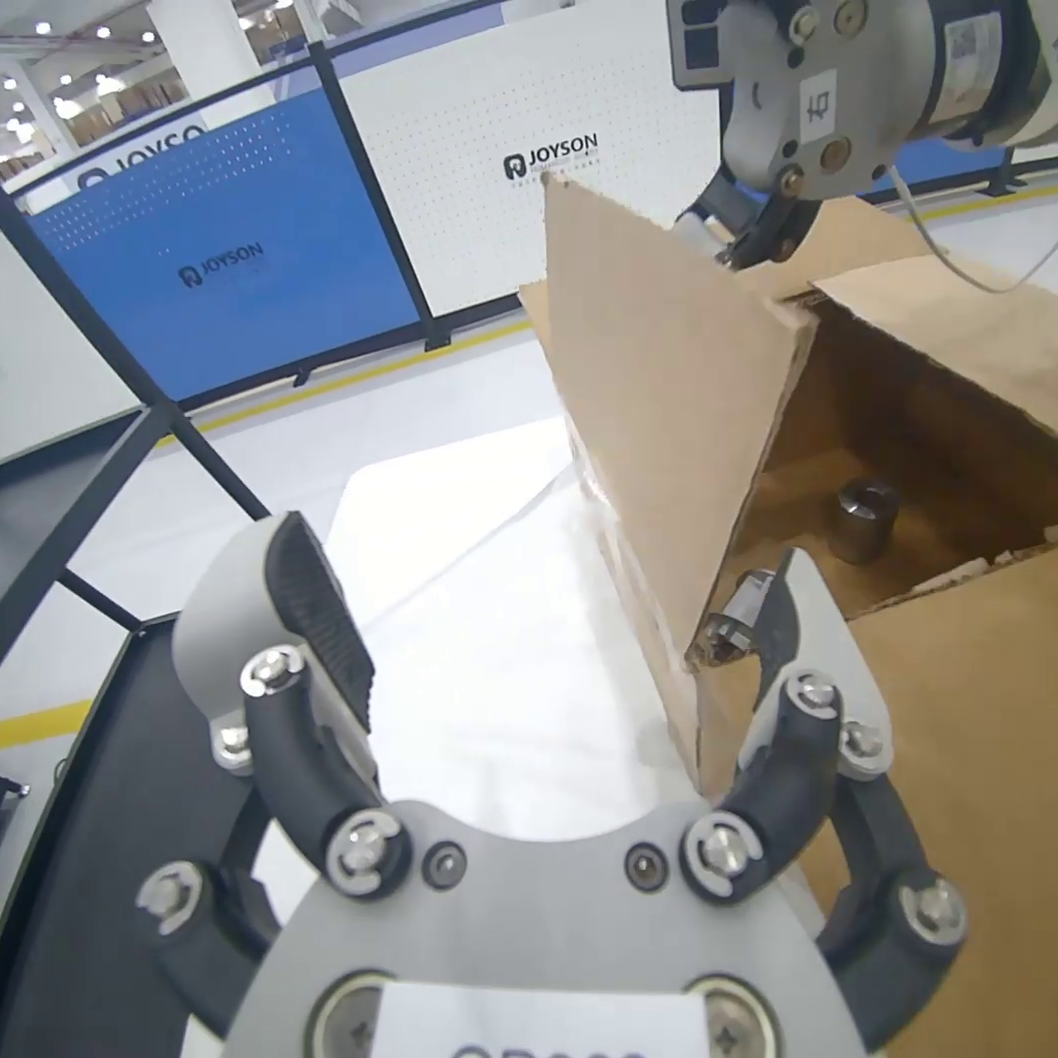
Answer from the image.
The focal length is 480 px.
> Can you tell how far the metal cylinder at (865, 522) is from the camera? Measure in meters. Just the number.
0.320
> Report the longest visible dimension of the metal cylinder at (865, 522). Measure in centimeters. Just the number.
6.3
